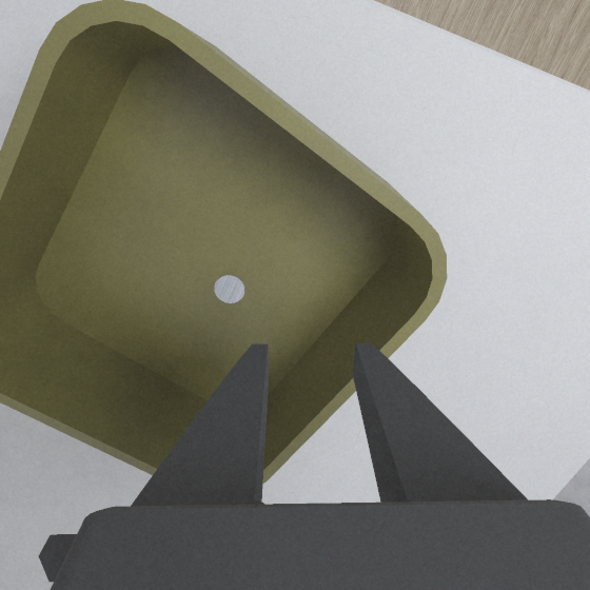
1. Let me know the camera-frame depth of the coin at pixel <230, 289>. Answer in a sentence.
It's about 272 mm away.
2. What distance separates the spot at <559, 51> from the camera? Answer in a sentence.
The spot at <559, 51> sits about 946 mm away.
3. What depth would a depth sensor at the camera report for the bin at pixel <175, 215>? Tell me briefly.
Depth: 253 mm.
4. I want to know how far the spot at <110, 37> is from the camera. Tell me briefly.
Depth: 168 mm.
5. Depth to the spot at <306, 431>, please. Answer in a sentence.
Its depth is about 230 mm.
